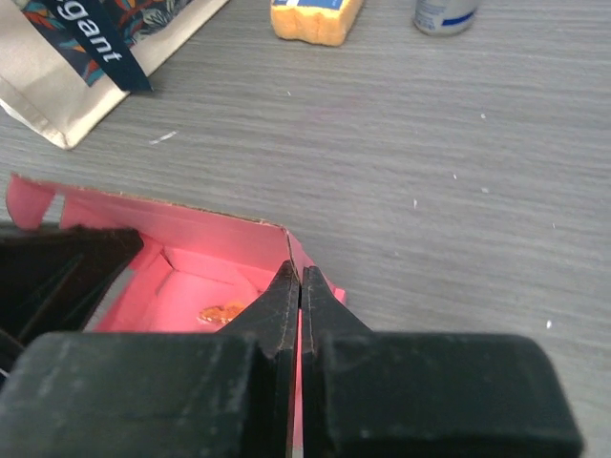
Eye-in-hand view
Between point (8, 151) and point (146, 234), which is nearer the lens?
Answer:
point (146, 234)
Figure out whether point (461, 62) or point (576, 400) is nearer the camera.
Answer:
point (576, 400)
So how far is point (192, 50) from point (461, 62)?
Answer:
0.247 m
Camera distance of point (192, 50)?
Answer:
0.361 m
Is the distance from the camera to point (5, 136) smaller than the distance from the camera to point (337, 364)?
Answer:
no
